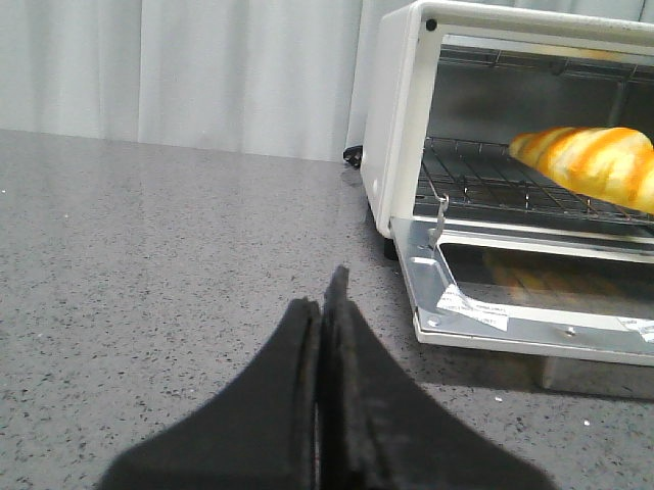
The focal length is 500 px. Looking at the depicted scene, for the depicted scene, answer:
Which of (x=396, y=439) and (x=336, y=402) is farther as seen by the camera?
(x=336, y=402)

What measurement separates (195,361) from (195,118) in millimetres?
548

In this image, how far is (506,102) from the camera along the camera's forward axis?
2.050 ft

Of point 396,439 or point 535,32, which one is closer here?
point 396,439

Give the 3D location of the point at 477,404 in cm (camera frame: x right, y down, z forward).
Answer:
(7.8, 9.5, 26.3)

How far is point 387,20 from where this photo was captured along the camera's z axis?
0.472 meters

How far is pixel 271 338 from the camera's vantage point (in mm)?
100

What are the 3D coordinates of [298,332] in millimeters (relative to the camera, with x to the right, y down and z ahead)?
(-6, 22, 102)

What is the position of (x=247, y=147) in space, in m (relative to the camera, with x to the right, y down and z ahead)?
(-0.124, -0.116, 0.775)

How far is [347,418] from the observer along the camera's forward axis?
0.074 meters

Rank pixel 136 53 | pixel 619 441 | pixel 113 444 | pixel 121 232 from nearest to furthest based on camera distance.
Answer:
pixel 113 444
pixel 619 441
pixel 121 232
pixel 136 53

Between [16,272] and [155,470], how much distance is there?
35.3 centimetres

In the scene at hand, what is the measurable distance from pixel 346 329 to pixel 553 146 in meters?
0.362

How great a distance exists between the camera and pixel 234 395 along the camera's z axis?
0.076 m

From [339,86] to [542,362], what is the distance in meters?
0.554

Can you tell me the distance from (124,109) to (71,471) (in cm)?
63.8

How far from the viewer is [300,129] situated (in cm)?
76.8

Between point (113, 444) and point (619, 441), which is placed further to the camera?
point (619, 441)

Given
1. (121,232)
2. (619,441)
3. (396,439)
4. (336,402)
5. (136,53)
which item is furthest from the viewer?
(136,53)

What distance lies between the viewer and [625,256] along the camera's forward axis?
1.277ft

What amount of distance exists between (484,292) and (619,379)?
123mm

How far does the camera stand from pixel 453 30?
0.348 metres

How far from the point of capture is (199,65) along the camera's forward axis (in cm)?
72.6
